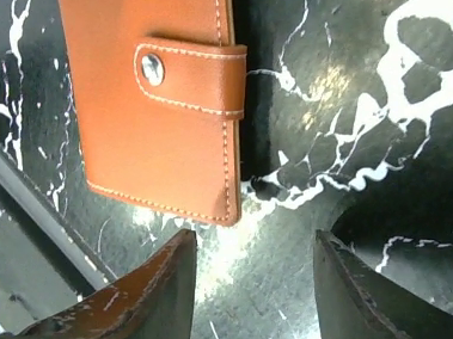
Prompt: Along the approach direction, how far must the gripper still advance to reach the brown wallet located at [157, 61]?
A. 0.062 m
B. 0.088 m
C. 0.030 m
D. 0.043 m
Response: D. 0.043 m

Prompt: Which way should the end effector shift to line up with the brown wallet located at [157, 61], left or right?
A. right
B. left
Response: B. left

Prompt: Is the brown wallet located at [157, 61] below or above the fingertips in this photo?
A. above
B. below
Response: A. above

